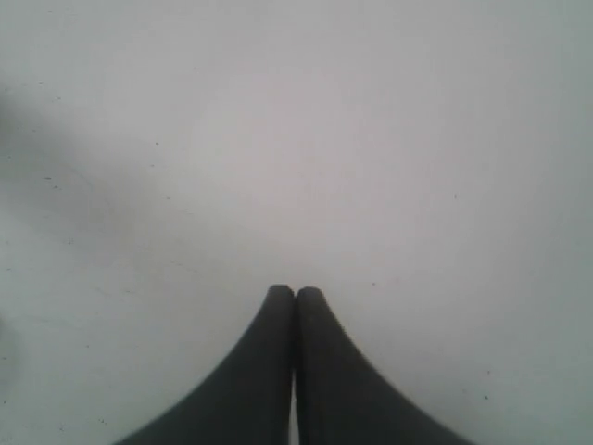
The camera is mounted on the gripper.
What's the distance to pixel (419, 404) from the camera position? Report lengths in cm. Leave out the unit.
33.6
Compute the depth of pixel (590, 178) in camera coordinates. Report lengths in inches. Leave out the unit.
14.4
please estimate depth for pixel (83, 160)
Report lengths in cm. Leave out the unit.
31.0
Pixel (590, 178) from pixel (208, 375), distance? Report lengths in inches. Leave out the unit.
13.0
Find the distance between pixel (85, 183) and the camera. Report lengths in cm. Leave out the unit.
31.0
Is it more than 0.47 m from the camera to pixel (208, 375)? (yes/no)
No
